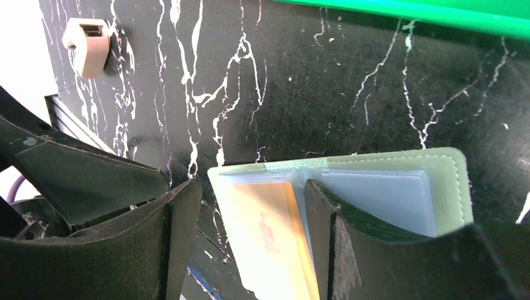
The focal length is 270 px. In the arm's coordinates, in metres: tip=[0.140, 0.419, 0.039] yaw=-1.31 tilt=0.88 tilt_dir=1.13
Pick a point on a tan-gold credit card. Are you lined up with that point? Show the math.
Tan-gold credit card: pixel (264, 207)
Spot straight below the gripper: (271, 175)
Gap right in the picture: about -0.004 m
Gap up in the picture: about -0.023 m
Picture right, in the arm's axes = (cos(yaw), sin(yaw)) = (cos(-1.31), sin(-1.31)) = (0.258, -0.966)
Picture up, in the arm's axes = (-sin(yaw), cos(yaw)) = (0.966, 0.258)
Move = gap right * picture right + gap up * picture up = -0.004 * (0.258, -0.966) + (-0.023) * (0.966, 0.258) = (-0.023, -0.002) m
Goal = tip + move = (0.140, 0.419) + (-0.023, -0.002) = (0.117, 0.417) m
Length of the move = sqrt((-0.023)^2 + (-0.002)^2) = 0.023 m
Lined up (within 0.02 m)? 0.023 >= 0.02, so no
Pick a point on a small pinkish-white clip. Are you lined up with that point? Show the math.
Small pinkish-white clip: pixel (85, 37)
Spot straight below the gripper: (271, 175)
Gap right in the picture: about -0.213 m
Gap up in the picture: about 0.084 m
Picture right, in the arm's axes = (cos(yaw), sin(yaw)) = (cos(-1.31), sin(-1.31)) = (0.258, -0.966)
Picture up, in the arm's axes = (-sin(yaw), cos(yaw)) = (0.966, 0.258)
Move = gap right * picture right + gap up * picture up = -0.213 * (0.258, -0.966) + 0.084 * (0.966, 0.258) = (0.026, 0.227) m
Goal = tip + move = (0.140, 0.419) + (0.026, 0.227) = (0.166, 0.646) m
Length of the move = sqrt(0.026^2 + 0.227^2) = 0.228 m
Lined up (within 0.02 m)? 0.228 >= 0.02, so no
